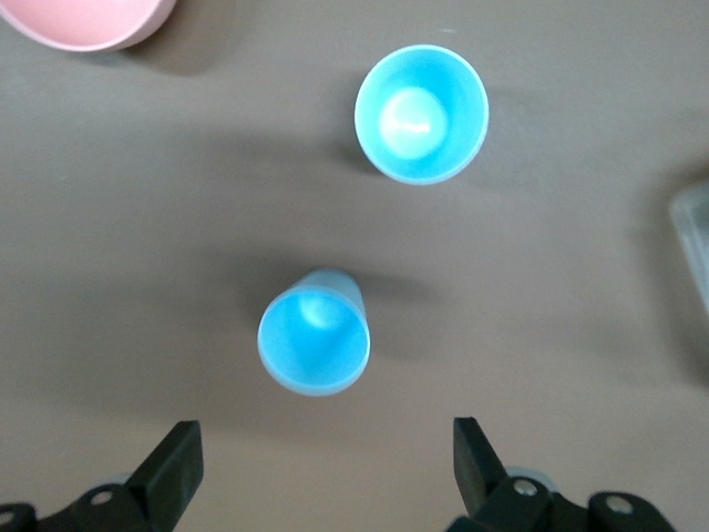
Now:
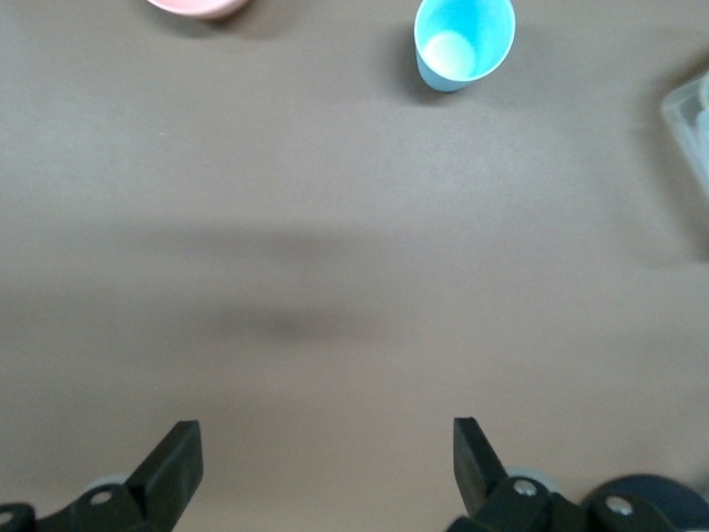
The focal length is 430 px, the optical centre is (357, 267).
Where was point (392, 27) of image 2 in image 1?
[344, 72]
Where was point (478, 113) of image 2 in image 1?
[444, 190]
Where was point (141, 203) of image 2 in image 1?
[41, 255]
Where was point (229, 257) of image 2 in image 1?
[145, 325]
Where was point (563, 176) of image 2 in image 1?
[540, 274]
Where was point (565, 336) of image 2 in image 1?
[521, 445]
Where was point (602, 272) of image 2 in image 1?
[571, 382]
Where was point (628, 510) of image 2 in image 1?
on the gripper
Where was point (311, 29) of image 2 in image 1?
[245, 67]
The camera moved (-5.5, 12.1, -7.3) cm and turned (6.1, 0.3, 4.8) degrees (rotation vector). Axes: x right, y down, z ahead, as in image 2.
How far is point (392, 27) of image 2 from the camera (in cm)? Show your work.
Same point in image 1: (344, 72)
Lens distortion: small
With the camera's turn undone = (344, 72) rotated by (-6.1, -0.3, -4.8) degrees = (329, 127)
Parallax in y = 127 - 27 = 100 px
Pixels from centre = 127 - 267 = -140 px
Depth = (focal length * move down - pixels from centre * move ahead) / parallax = (430 * 12.1 - (-140) * (-7.3)) / 100 = (5203 - 1022) / 100 = 4181 / 100 = 41.8 cm
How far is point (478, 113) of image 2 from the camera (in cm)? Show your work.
Same point in image 1: (444, 190)
Lens distortion: small
With the camera's turn undone = (444, 190) rotated by (-6.1, -0.3, -4.8) degrees = (436, 230)
Parallax in y = 230 - 113 = 117 px
Pixels from centre = 230 - 267 = -37 px
Depth = (focal length * move down - pixels from centre * move ahead) / parallax = (430 * 12.1 - (-37) * (-7.3)) / 117 = (5203 - 270.1) / 117 = 4932.9 / 117 = 42.2 cm
